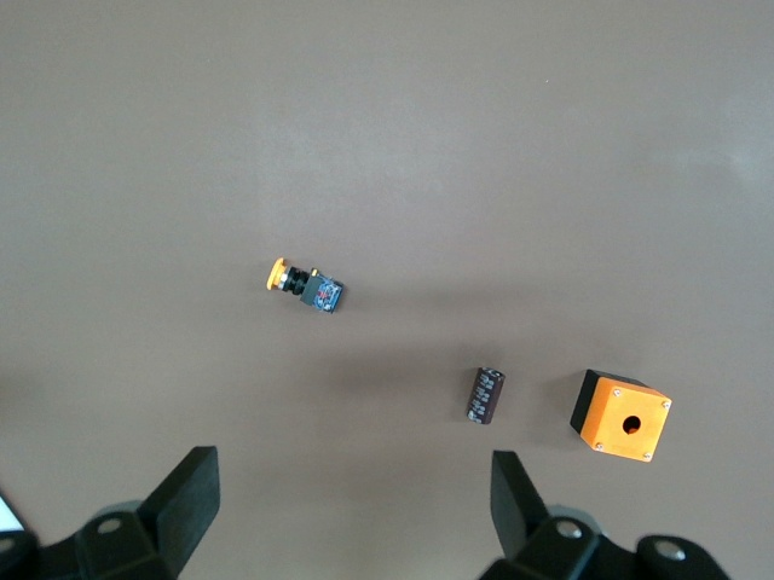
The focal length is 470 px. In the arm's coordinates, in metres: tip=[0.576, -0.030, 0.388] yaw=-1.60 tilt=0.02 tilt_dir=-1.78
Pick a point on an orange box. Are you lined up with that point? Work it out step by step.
Orange box: at (619, 416)
Spot straight below the gripper: (369, 303)
Offset right in the picture ≈ 0.274 m
Offset up in the picture ≈ -0.122 m
Picture right, in the arm's axes = (cos(yaw), sin(yaw)) = (cos(-1.60), sin(-1.60)) = (-0.029, -1.000)
Picture up, in the arm's axes = (-sin(yaw), cos(yaw)) = (1.000, -0.029)
Move = offset right * picture right + offset up * picture up = 0.274 * (-0.029, -1.000) + (-0.122) * (1.000, -0.029) = (-0.130, -0.270) m
Goal = tip + move = (0.576, -0.030) + (-0.130, -0.270) = (0.446, -0.300) m
Length of the move = sqrt((-0.130)^2 + (-0.270)^2) = 0.300 m
Lined up (within 0.02 m)? 0.300 >= 0.02, so no
